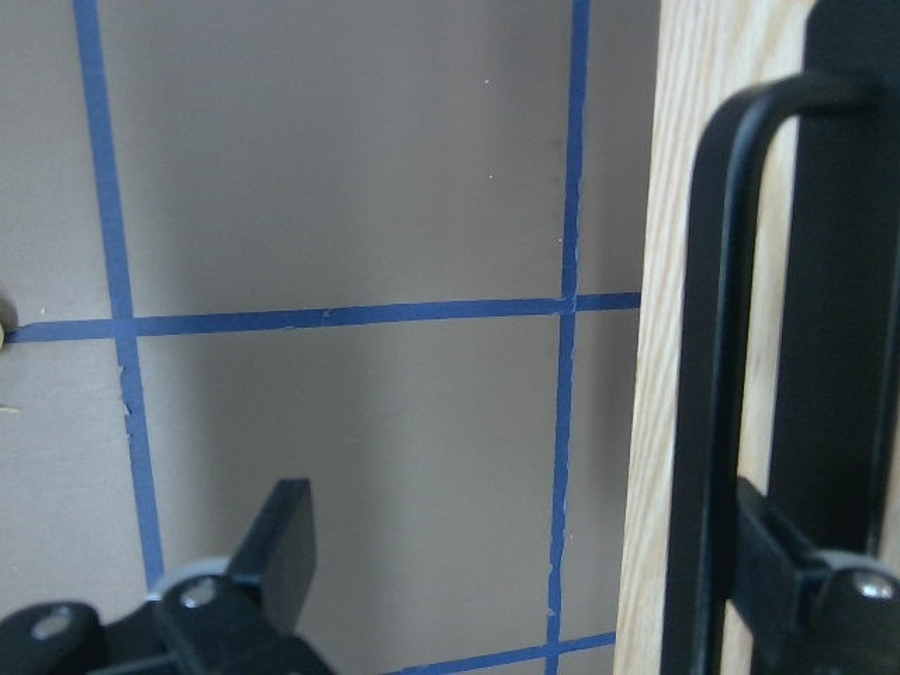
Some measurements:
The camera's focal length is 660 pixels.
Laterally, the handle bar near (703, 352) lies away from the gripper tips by 3 centimetres to the right.
